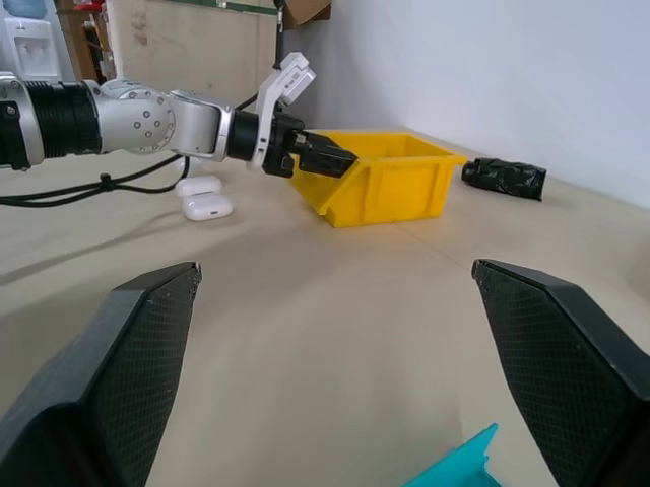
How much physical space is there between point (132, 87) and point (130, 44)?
0.799 m

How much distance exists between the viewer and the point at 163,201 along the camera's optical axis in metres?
0.462

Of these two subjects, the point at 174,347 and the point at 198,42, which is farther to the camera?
the point at 198,42

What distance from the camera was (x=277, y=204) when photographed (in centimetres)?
48.4

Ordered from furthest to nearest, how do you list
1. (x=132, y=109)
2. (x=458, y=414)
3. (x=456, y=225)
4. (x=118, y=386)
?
(x=456, y=225)
(x=132, y=109)
(x=458, y=414)
(x=118, y=386)

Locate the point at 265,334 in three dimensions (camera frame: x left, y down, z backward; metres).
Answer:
(0.037, 0.063, -0.277)

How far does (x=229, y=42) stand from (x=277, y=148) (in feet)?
2.790

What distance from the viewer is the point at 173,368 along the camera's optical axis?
8.2cm

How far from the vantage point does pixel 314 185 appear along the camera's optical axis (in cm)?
44.9

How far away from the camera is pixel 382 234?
17.16 inches

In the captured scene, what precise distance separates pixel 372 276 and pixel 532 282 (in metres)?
0.281

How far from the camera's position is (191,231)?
40.6 centimetres

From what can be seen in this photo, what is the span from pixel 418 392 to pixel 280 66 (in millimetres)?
311

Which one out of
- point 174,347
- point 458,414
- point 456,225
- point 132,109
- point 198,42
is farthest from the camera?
point 198,42

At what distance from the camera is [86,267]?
33.5 centimetres

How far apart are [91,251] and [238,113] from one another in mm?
182

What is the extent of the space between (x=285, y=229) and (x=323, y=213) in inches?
1.70

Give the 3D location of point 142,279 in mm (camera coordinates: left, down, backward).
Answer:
(37, 8, -85)

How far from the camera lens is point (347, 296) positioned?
1.069 feet

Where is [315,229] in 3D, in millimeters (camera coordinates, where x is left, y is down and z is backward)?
(4, -14, -432)

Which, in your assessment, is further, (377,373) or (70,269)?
(70,269)

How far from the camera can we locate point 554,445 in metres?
0.070

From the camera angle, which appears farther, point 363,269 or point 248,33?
point 248,33
